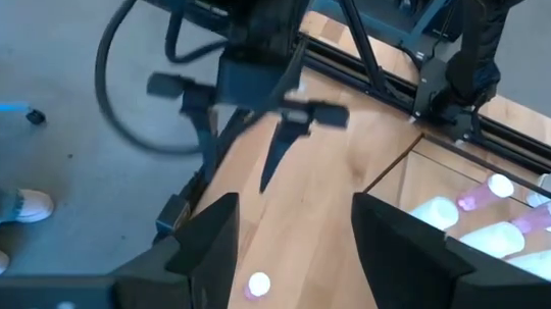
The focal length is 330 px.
so is the white cap at (501, 187) left of the tool tip or what

nope

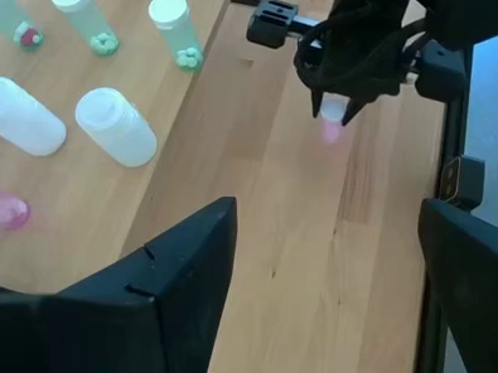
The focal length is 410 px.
so is the white-capped bottle at (109, 119) left of the tool tip or what

yep

